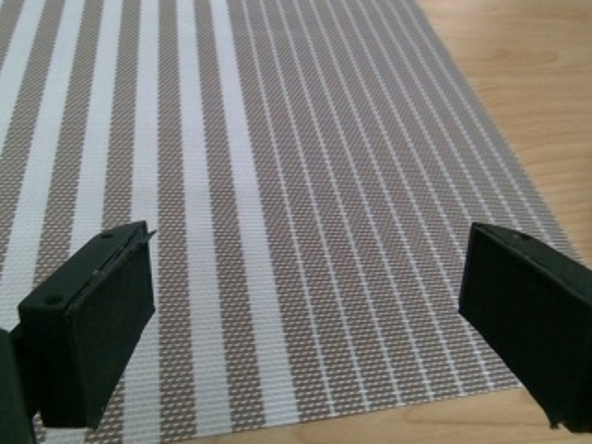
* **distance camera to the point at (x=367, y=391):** 14.5 centimeters
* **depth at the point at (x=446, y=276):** 18.0 centimeters
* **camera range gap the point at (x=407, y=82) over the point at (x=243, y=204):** 7.7 centimeters
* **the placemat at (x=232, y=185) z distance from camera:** 18.4 centimeters
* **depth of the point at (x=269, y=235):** 17.3 centimeters
